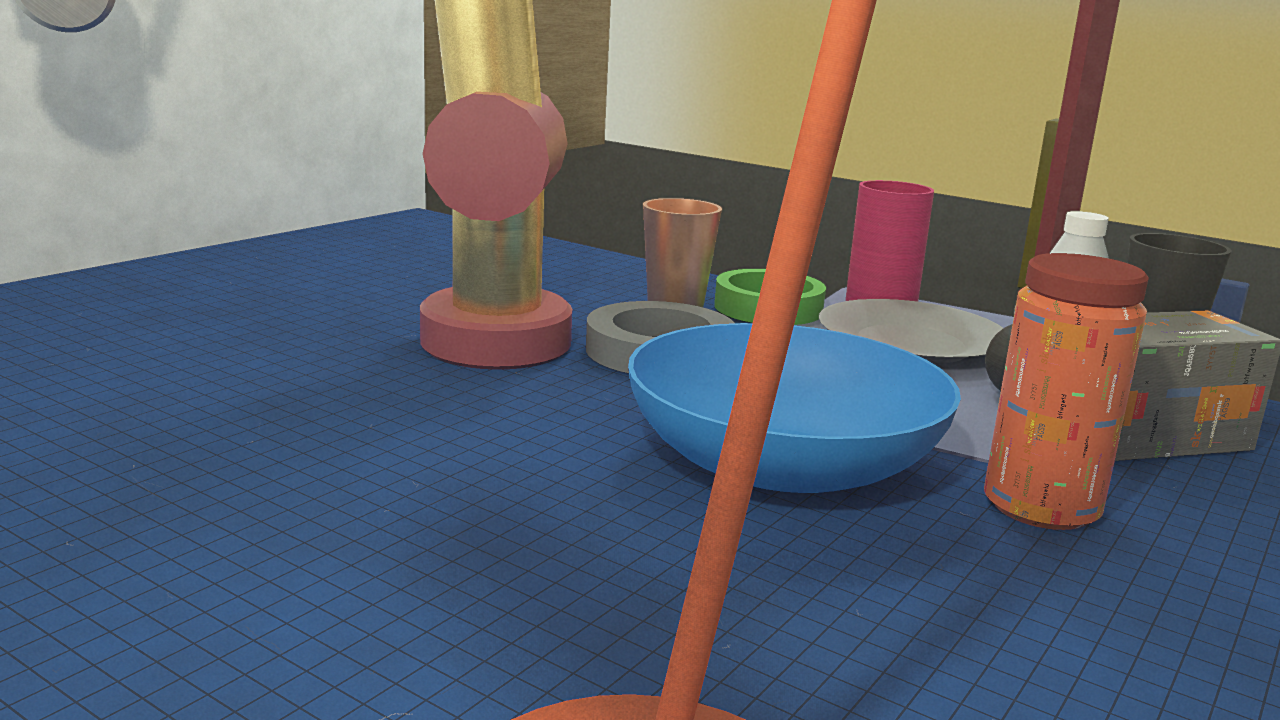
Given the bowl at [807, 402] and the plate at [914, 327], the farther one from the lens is the plate.
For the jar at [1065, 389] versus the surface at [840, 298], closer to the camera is the jar at [1065, 389].
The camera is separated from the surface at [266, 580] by 52.2 centimeters.
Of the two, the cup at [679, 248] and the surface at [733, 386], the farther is the cup at [679, 248].
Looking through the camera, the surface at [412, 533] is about 57.2 centimeters away.
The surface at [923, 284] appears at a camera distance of 373.0 centimeters.
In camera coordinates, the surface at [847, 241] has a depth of 428.9 centimeters.
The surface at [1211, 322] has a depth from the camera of 74.2 centimeters.
